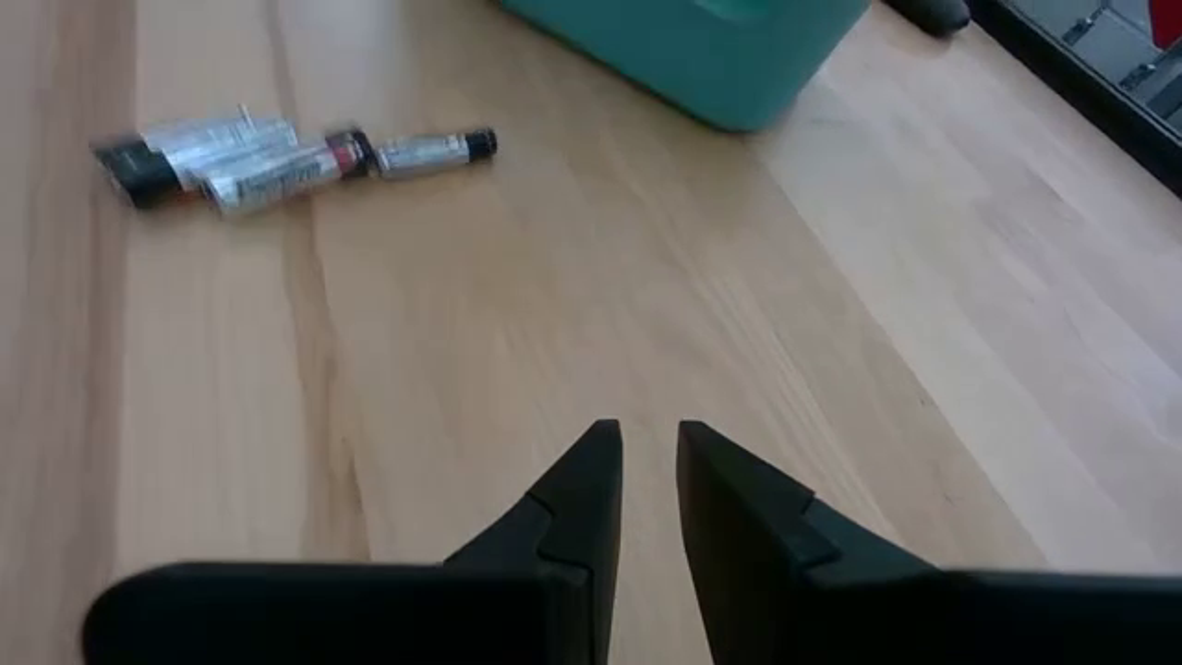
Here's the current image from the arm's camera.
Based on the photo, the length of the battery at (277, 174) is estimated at 5.1 cm.
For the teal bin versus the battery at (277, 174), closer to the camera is the battery.
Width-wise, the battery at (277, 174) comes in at 1.5 cm.
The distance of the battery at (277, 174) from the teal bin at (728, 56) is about 17.2 cm.
